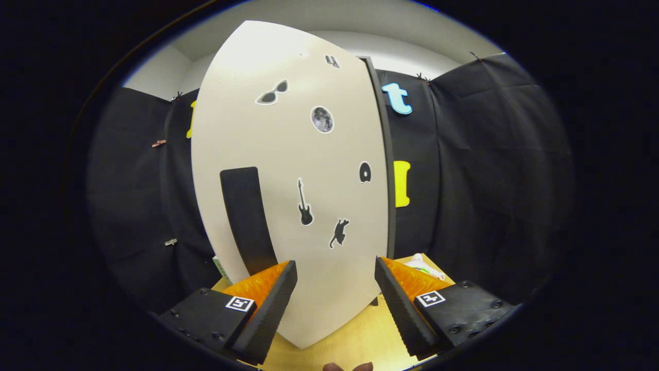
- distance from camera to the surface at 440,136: 1003mm
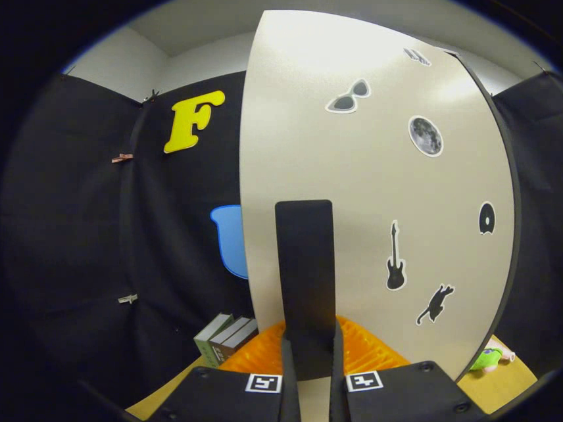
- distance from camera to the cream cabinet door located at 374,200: 140mm
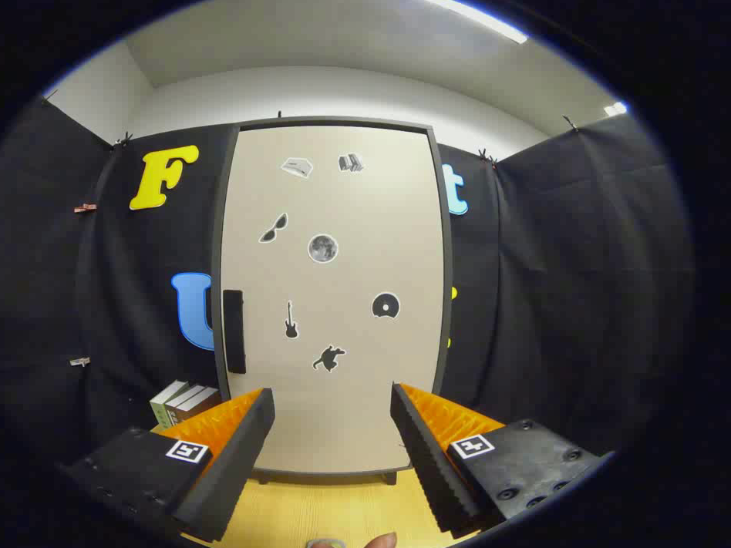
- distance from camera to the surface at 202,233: 706mm
